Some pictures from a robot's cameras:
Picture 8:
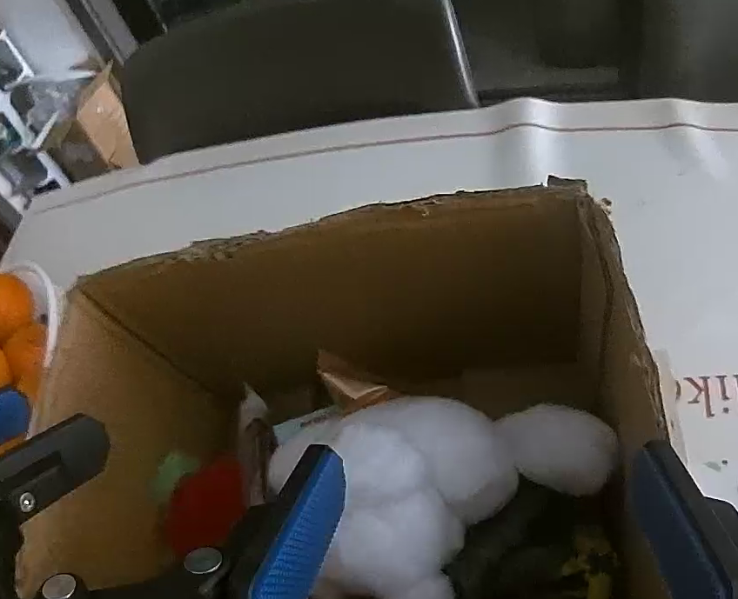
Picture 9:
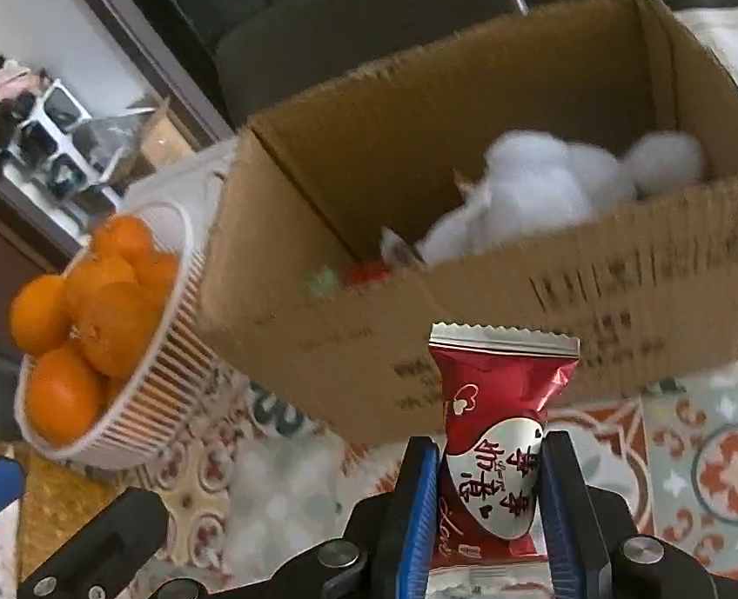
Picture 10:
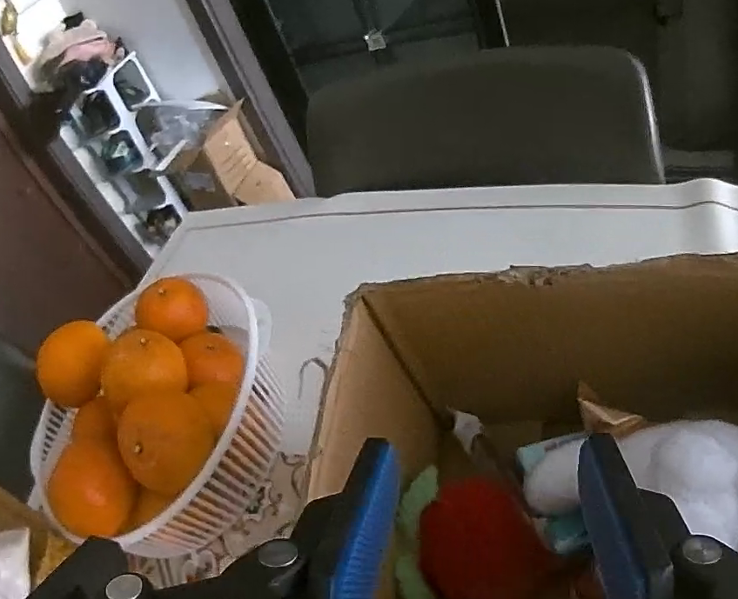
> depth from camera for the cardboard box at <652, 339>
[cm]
23.5 cm
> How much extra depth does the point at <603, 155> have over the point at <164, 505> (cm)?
12.4 cm
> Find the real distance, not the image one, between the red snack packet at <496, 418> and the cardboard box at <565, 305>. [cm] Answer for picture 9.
9.6 cm
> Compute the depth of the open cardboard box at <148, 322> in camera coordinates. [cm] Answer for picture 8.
25.6 cm
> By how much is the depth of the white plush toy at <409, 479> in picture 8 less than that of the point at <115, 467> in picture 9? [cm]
26.4 cm
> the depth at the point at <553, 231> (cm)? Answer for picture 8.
18.6 cm
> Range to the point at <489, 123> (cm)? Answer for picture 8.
41.5 cm
